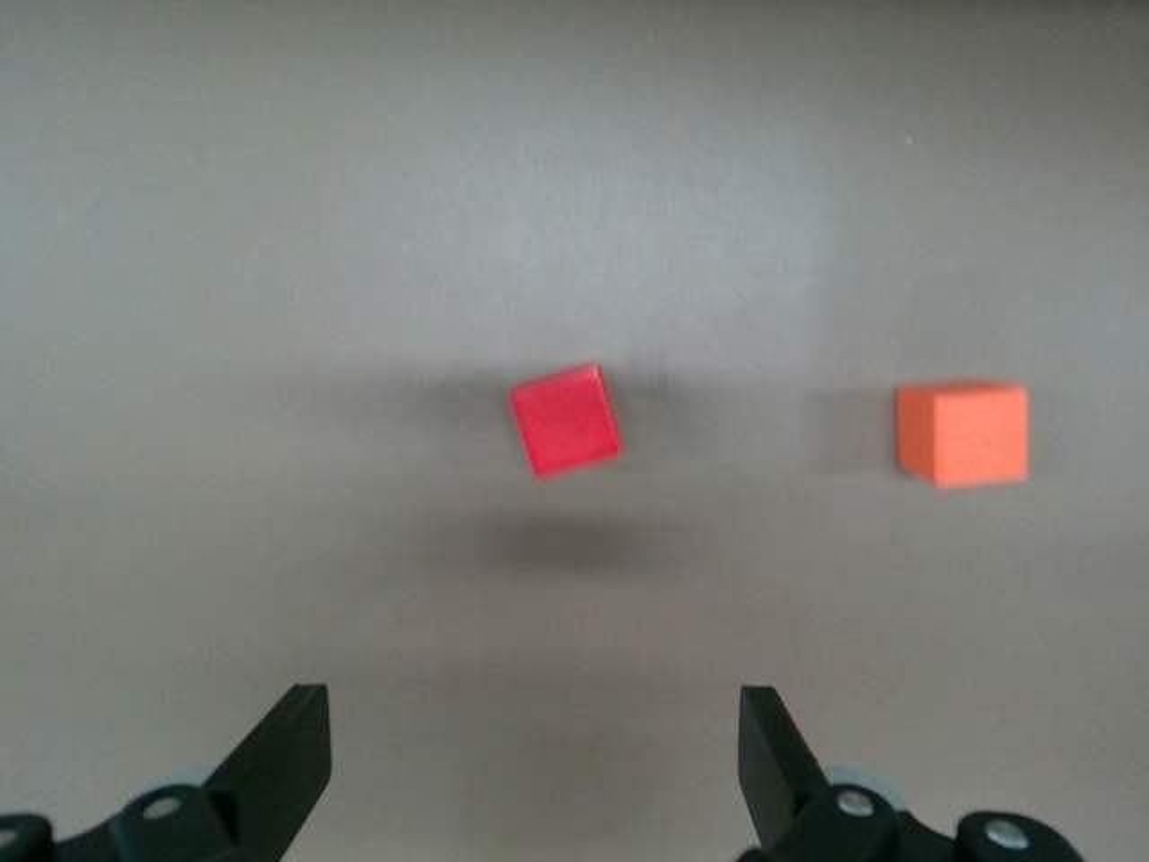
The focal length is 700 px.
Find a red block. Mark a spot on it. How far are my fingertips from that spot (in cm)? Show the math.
Where the fingertips would meet: pixel (536, 701), depth ≈ 16.4 cm
Red block: pixel (564, 413), depth ≈ 37.9 cm
Forward = object depth - fingertip depth = 37.9 - 16.4 = 21.5 cm
Right of the fingertips ≈ 0.2 cm
Down from the fingertips ≈ -7.6 cm
Total distance = sqrt(forward^2 + right^2 + down^2) = sqrt(21.5^2 + 0.2^2 + (-7.6)^2) = 22.8 cm
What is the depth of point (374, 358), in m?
0.406
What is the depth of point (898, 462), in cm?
41.8
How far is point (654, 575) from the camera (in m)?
0.433
